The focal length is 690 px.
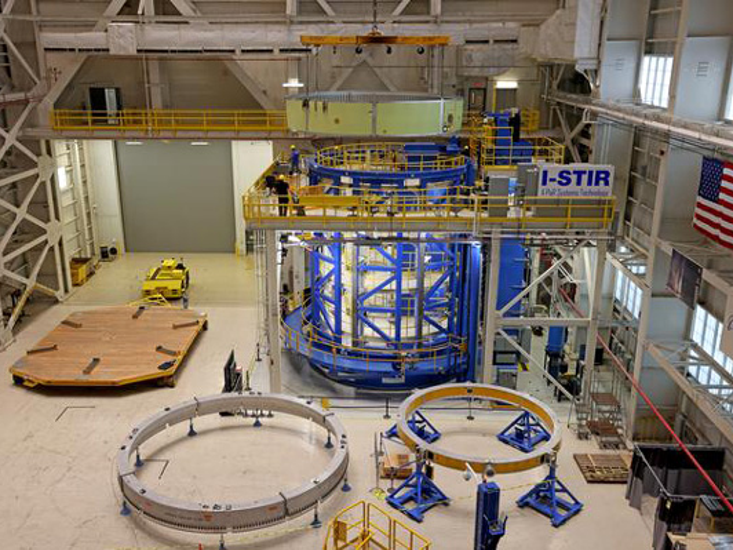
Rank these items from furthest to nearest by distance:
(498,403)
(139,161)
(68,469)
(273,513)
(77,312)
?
(139,161), (77,312), (498,403), (68,469), (273,513)

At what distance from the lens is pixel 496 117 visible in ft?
72.1

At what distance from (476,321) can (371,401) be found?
380cm

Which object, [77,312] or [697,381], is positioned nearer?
[697,381]

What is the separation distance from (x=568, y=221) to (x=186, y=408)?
10.7 metres

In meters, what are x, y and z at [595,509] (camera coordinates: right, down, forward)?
(4.94, 5.04, 14.83)

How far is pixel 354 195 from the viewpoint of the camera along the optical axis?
19484mm

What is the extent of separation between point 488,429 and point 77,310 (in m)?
16.6

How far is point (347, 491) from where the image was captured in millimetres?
15414

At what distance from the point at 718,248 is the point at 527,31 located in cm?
1287

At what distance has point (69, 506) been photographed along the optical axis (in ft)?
49.2

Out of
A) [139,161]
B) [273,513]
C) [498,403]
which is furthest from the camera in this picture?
[139,161]

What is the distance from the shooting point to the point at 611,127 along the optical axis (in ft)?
66.2

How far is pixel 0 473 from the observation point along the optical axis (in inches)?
640

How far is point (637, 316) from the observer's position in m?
19.9

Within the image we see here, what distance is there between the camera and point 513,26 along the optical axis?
25.2 meters

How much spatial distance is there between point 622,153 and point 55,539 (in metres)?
17.4

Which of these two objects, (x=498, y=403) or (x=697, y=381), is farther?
(x=498, y=403)

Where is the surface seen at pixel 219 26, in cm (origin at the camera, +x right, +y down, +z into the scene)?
(-534, -903, 2543)

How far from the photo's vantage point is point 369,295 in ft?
66.8

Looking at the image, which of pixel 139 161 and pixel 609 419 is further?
pixel 139 161

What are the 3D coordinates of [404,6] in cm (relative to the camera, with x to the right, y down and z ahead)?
(147, -1038, 2681)

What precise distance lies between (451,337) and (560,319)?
373cm
